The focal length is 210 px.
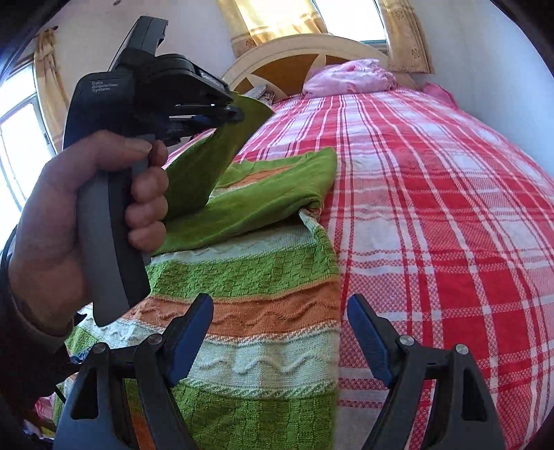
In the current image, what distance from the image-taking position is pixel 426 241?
0.465 ft

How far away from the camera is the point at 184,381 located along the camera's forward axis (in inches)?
4.12

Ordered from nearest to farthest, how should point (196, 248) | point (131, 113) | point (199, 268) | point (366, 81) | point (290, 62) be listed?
point (131, 113) → point (199, 268) → point (196, 248) → point (366, 81) → point (290, 62)

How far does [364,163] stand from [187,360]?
30.4 cm

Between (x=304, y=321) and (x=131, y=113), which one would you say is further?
(x=304, y=321)

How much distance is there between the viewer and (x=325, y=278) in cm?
13.6

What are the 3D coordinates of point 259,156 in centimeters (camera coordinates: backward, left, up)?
(-41.0, 4.1, 16.7)

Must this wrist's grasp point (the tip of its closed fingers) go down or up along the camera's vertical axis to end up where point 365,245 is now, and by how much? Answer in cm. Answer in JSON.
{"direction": "up", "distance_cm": 3.0}

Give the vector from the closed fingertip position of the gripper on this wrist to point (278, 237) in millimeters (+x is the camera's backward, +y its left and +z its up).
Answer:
(-62, 2, 37)

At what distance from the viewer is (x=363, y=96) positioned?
0.789 meters

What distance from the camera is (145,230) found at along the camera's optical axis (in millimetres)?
104

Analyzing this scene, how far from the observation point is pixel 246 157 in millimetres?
424

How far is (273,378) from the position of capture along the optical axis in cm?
9.6

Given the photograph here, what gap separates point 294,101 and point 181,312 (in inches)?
51.19

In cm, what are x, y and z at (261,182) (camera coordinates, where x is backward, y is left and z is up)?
(-29.4, 2.5, 7.9)

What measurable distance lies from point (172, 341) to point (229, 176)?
31.6cm

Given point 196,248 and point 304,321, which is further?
point 196,248

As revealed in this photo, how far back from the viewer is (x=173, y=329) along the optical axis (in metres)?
0.076

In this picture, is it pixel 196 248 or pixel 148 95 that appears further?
pixel 196 248

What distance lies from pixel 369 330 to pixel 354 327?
0.054 feet

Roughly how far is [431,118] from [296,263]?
0.524 m

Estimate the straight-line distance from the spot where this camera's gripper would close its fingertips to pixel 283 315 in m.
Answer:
0.012

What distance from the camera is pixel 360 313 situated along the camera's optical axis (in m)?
0.090

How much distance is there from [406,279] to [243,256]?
13.4cm

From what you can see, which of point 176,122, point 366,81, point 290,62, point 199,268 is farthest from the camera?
point 290,62

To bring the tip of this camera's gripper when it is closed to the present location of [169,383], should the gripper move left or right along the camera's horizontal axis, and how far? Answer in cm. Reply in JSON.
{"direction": "left", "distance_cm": 3.8}

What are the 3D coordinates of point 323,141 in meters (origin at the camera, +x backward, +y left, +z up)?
(-0.372, -0.085, 0.185)
